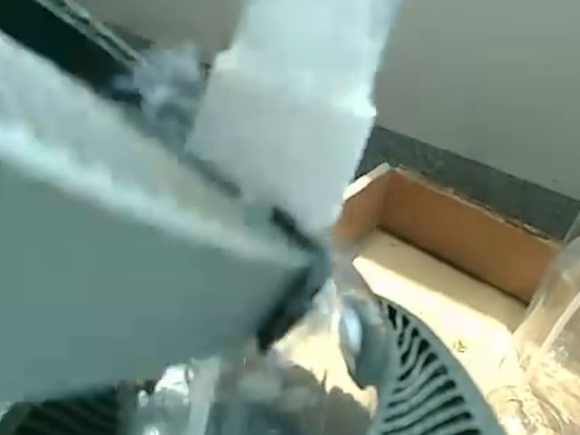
Is the distance from the camera to the spot at (288, 203) greater than the distance to the spot at (437, 252)? (yes/no) No.
Is the gap between the camera and the spot at (407, 262) smaller than 200mm? (yes/no) No.
farther from camera: the spot at (90, 424) than the spot at (561, 357)? (yes/no) No.
What's the depth to the spot at (386, 247), in mm? About 350mm.
The spot at (572, 68) — depth, in mm? About 404mm.
